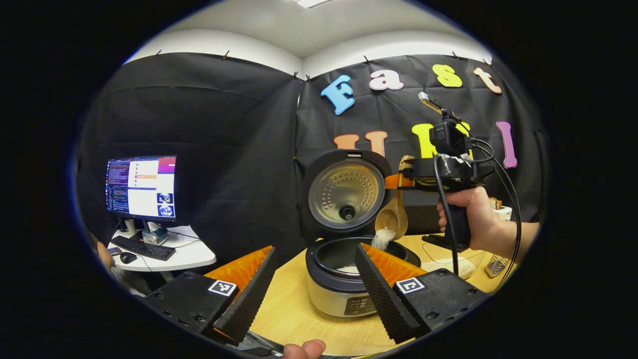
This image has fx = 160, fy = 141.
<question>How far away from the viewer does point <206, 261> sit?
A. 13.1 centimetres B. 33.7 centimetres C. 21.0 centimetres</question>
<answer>B. 33.7 centimetres</answer>
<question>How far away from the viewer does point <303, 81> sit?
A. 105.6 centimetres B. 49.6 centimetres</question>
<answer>A. 105.6 centimetres</answer>
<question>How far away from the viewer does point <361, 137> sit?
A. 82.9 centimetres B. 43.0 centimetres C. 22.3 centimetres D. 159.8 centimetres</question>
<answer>A. 82.9 centimetres</answer>
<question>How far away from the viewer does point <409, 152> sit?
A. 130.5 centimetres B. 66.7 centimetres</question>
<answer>B. 66.7 centimetres</answer>
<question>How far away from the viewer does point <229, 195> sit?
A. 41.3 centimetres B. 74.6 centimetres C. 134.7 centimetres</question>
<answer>B. 74.6 centimetres</answer>
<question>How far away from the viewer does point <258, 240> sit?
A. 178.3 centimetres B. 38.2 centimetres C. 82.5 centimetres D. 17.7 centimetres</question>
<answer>C. 82.5 centimetres</answer>
